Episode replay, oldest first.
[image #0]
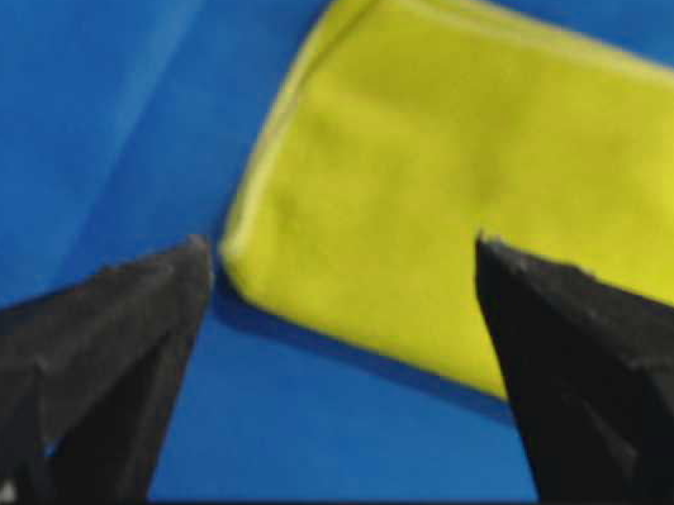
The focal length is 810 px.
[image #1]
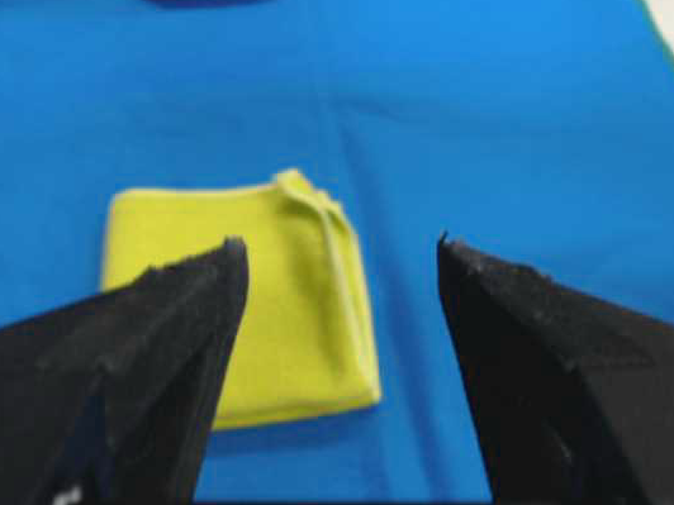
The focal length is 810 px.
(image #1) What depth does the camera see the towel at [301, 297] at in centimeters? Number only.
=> 43.6
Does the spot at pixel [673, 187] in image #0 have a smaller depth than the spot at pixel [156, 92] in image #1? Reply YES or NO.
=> YES
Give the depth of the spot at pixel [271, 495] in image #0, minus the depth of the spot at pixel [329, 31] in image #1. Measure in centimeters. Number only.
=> -35.8
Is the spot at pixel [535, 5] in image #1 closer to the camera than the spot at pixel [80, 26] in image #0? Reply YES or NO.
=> NO
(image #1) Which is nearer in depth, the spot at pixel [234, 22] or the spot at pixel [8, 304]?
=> spot at pixel [8, 304]
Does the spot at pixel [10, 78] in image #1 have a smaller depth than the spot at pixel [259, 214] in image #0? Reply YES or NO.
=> NO
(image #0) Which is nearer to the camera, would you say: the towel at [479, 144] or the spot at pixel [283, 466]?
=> spot at pixel [283, 466]
